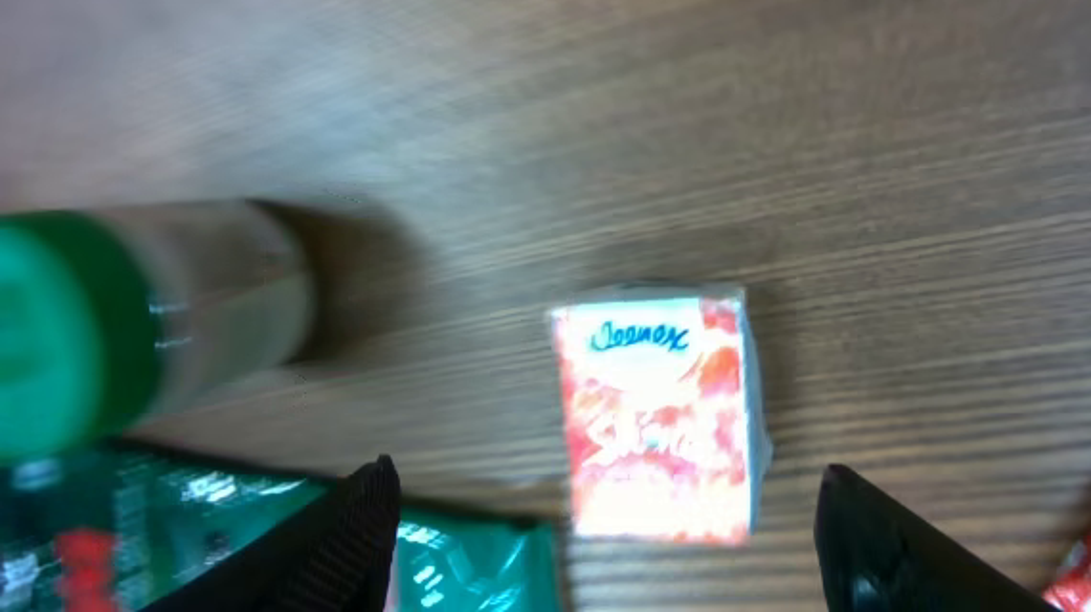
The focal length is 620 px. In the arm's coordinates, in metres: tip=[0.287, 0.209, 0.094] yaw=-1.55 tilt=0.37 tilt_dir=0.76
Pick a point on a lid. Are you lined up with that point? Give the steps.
Lid: pixel (79, 324)
Spot straight below the gripper: (678, 353)
Error right in the image ~ -0.146 m
Error up in the image ~ 0.010 m
Image right, in the arm's axes = (cos(yaw), sin(yaw)) = (cos(-1.55), sin(-1.55)) = (0.021, -1.000)
Image up, in the arm's axes = (-sin(yaw), cos(yaw)) = (1.000, 0.021)
Move = error right * image right + error up * image up = -0.146 * (0.021, -1.000) + 0.010 * (1.000, 0.021) = (0.007, 0.146) m
New position = tip + move = (0.287, 0.209) + (0.007, 0.146) = (0.294, 0.355) m
Distance to move = sqrt(0.007**2 + 0.146**2) = 0.146 m
Lined up (within 0.02 m)? 0.146 >= 0.02, so no
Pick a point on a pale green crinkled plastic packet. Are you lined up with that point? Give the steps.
Pale green crinkled plastic packet: pixel (129, 507)
Spot straight below the gripper: (678, 353)
Error right in the image ~ -0.240 m
Error up in the image ~ -0.097 m
Image right, in the arm's axes = (cos(yaw), sin(yaw)) = (cos(-1.55), sin(-1.55)) = (0.021, -1.000)
Image up, in the arm's axes = (-sin(yaw), cos(yaw)) = (1.000, 0.021)
Move = error right * image right + error up * image up = -0.240 * (0.021, -1.000) + (-0.097) * (1.000, 0.021) = (-0.102, 0.238) m
New position = tip + move = (0.287, 0.209) + (-0.102, 0.238) = (0.185, 0.447) m
Distance to move = sqrt((-0.102)**2 + 0.238**2) = 0.259 m
Lined up (within 0.02 m)? 0.259 >= 0.02, so no
